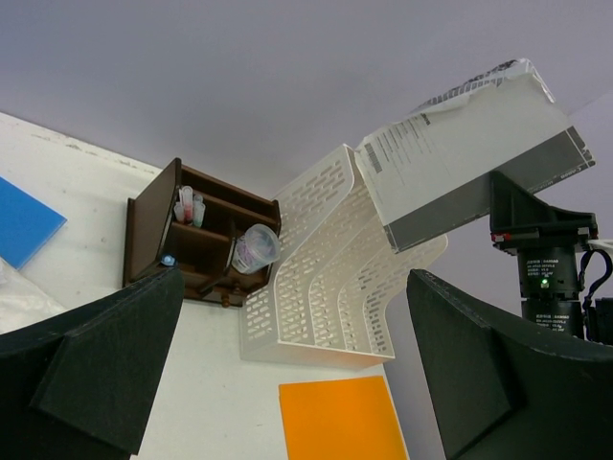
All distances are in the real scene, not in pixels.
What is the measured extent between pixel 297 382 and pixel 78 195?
45.2 centimetres

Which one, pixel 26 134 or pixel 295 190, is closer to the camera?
pixel 26 134

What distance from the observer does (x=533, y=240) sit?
1.310ft

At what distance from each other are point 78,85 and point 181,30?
6.17 inches

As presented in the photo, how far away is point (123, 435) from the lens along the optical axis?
103 mm

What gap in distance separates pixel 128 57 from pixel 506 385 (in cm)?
53.2

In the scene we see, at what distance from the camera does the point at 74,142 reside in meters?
0.54

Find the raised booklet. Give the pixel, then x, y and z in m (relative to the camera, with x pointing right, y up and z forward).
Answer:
(469, 153), at (0.204, 0.103, 0.474)

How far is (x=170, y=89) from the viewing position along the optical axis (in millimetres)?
515

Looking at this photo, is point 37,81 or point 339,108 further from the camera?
point 339,108

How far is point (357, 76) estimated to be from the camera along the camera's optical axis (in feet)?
1.87

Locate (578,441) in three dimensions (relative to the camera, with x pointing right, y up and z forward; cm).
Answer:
(4.4, -3.4, 6.1)

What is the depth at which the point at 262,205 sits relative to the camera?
59.1cm

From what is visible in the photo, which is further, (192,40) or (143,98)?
(143,98)

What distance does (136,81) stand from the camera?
19.37 inches

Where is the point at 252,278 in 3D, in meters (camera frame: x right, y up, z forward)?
(-0.085, -0.065, 0.562)

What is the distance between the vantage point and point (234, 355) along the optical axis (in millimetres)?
579

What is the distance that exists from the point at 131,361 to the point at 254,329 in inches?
19.45
